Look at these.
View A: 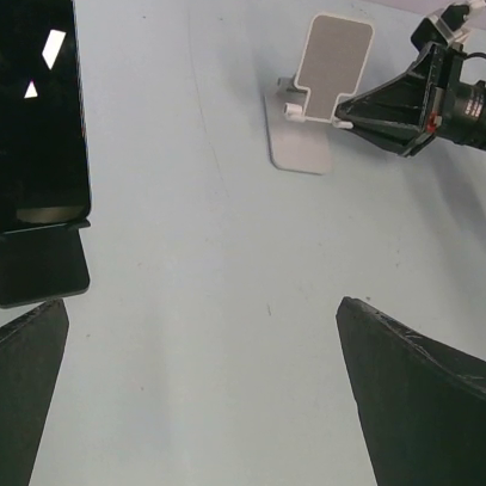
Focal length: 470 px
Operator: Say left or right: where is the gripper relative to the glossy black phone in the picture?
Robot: right
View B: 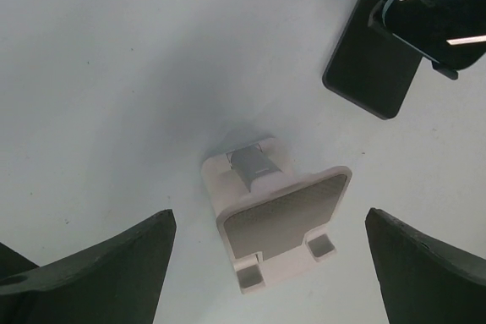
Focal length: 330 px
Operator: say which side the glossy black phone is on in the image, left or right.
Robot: right
